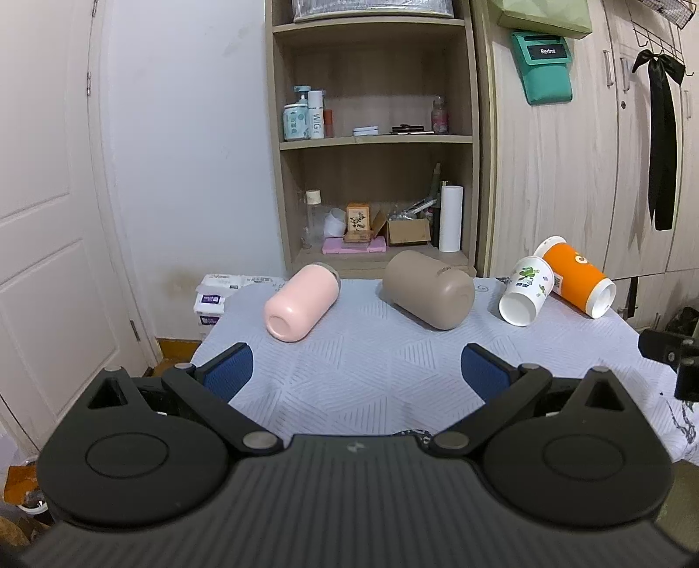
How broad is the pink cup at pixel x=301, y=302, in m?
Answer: About 0.062 m.
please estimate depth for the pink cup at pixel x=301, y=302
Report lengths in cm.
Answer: About 37.3 cm.
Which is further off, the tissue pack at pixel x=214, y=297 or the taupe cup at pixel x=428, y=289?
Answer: The tissue pack.
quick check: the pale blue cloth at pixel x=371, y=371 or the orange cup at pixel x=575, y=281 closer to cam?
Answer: The pale blue cloth.
